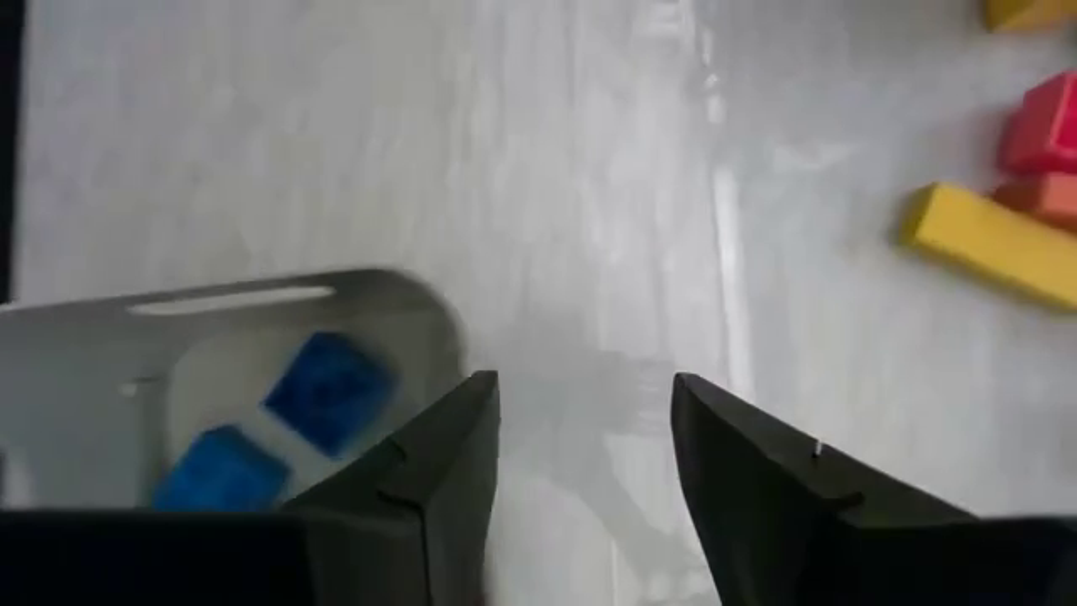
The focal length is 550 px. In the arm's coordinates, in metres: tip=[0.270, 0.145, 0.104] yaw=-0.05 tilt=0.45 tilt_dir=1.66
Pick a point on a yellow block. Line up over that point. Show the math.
Yellow block: pixel (963, 228)
Where the gripper would land: (583, 375)
Error right in the picture ≈ 0.142 m
Error up in the picture ≈ 0.056 m
Picture right, in the arm's axes = (cos(yaw), sin(yaw)) = (cos(-0.05), sin(-0.05)) = (0.999, -0.050)
Picture up, in the arm's axes = (-sin(yaw), cos(yaw)) = (0.050, 0.999)
Move = error right · picture right + error up · picture up = 0.142 · (0.999, -0.050) + 0.056 · (0.050, 0.999) = (0.145, 0.049) m
New position = tip + move = (0.270, 0.145) + (0.145, 0.049) = (0.415, 0.194) m
Length of the move = √(0.145² + 0.049²) = 0.153 m
Already lined up (within 0.02 m)? 0.153 ≥ 0.02, so no
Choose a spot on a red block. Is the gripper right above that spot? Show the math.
Red block: pixel (1040, 135)
Where the gripper would land: (583, 375)
Error right in the picture ≈ 0.172 m
Error up in the picture ≈ 0.091 m
Picture right, in the arm's axes = (cos(yaw), sin(yaw)) = (cos(-0.05), sin(-0.05)) = (0.999, -0.050)
Picture up, in the arm's axes = (-sin(yaw), cos(yaw)) = (0.050, 0.999)
Move = error right · picture right + error up · picture up = 0.172 · (0.999, -0.050) + 0.091 · (0.050, 0.999) = (0.176, 0.082) m
New position = tip + move = (0.270, 0.145) + (0.176, 0.082) = (0.446, 0.227) m
Length of the move = √(0.176² + 0.082²) = 0.194 m
Lined up (within 0.02 m)? 0.194 ≥ 0.02, so no
